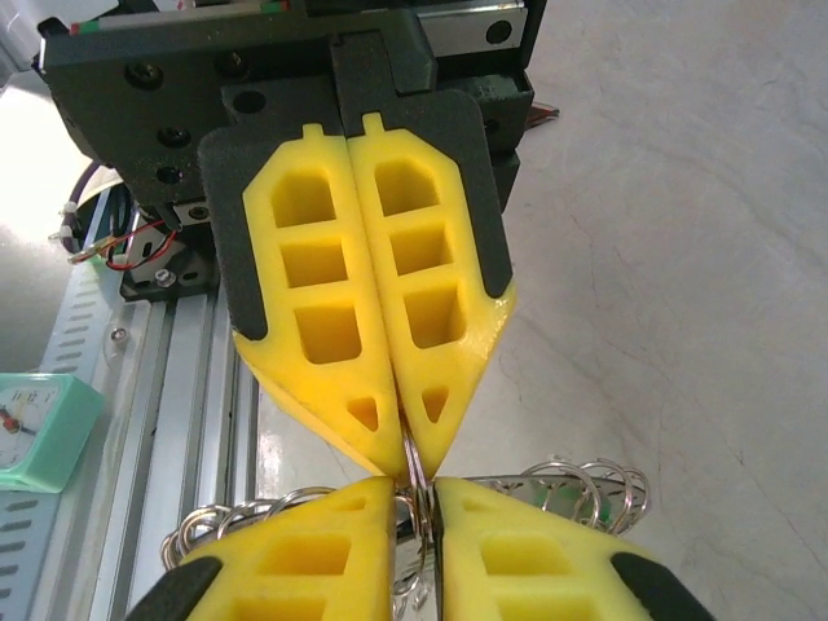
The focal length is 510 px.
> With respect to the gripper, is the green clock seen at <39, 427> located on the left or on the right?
From what I can see, left.
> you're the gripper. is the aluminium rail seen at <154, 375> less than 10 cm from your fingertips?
No.
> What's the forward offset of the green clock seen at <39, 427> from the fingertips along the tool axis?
Around 14.9 cm forward.
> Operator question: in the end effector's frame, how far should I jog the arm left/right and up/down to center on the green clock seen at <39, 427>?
The in-plane displacement from the gripper axis to the green clock seen at <39, 427> amounts to 20.3 cm left and 10.5 cm down.
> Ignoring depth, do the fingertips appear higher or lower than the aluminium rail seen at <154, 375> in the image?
The fingertips are lower in the image.
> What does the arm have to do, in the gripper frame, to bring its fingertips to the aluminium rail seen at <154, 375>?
Move 16.6 cm left, 10.8 cm down and 20.5 cm forward.
